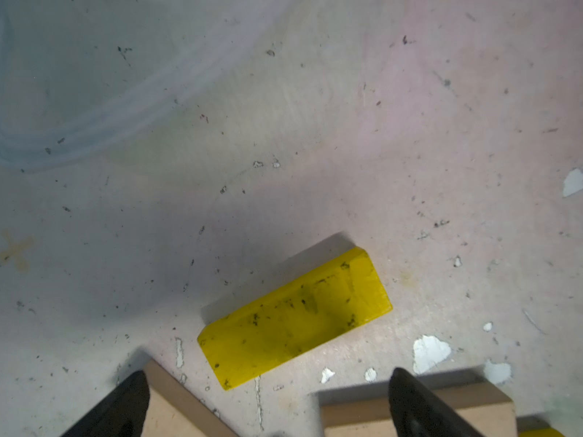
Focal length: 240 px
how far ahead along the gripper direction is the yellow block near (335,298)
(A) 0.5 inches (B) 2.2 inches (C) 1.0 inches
C
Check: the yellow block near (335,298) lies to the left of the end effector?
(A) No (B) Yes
A
